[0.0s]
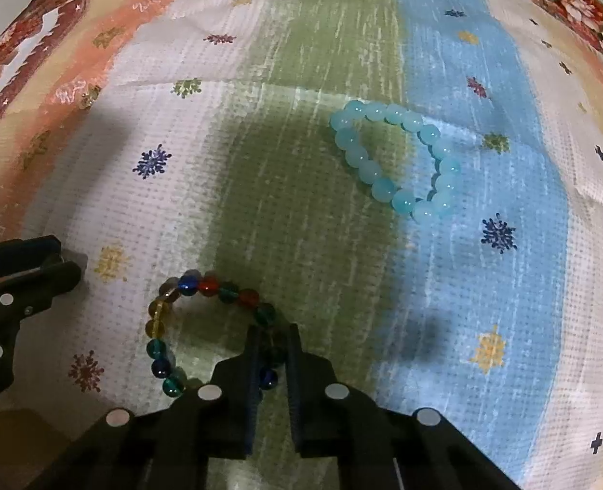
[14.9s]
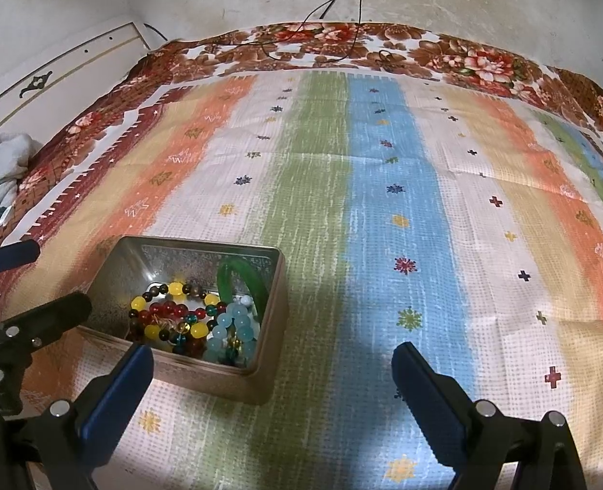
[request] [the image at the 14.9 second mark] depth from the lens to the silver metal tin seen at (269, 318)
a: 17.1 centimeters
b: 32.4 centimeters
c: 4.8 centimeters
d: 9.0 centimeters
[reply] a
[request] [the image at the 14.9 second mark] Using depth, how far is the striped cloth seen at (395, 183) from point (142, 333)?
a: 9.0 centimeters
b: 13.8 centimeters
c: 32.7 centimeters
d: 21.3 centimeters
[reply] c
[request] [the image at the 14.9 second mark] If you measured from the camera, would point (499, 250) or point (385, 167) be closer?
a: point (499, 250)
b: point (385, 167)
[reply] a
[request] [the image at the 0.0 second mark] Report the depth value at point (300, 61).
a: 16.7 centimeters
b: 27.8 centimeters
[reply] a
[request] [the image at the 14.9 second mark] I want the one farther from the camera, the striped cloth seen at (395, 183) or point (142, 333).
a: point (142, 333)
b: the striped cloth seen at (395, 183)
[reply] b
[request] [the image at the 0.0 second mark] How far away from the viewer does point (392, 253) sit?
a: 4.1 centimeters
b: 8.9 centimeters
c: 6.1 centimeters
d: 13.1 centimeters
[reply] d
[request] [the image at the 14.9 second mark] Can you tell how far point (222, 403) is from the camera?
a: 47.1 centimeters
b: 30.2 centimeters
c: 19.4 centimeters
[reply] c
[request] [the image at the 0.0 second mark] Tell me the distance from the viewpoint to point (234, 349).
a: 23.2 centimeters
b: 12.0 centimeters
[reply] b
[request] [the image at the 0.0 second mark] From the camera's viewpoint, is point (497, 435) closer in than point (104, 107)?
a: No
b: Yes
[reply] b
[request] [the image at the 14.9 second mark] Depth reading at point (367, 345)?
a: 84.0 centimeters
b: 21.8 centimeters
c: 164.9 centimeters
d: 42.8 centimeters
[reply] b
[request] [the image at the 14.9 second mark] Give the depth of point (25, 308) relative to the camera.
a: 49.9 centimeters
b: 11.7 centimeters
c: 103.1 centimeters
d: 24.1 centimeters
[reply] d
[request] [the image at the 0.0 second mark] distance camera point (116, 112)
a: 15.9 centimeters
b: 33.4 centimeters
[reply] a
